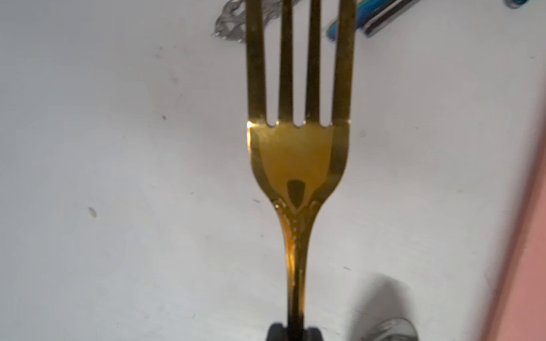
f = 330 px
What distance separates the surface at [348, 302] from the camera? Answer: Around 19.3 centimeters.
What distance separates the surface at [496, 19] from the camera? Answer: Around 18.5 centimeters.
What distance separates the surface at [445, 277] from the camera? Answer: Around 19.0 centimeters.
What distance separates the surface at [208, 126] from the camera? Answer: Around 19.5 centimeters.
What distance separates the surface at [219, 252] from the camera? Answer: Around 19.6 centimeters.
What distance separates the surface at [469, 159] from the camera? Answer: Around 18.7 centimeters.
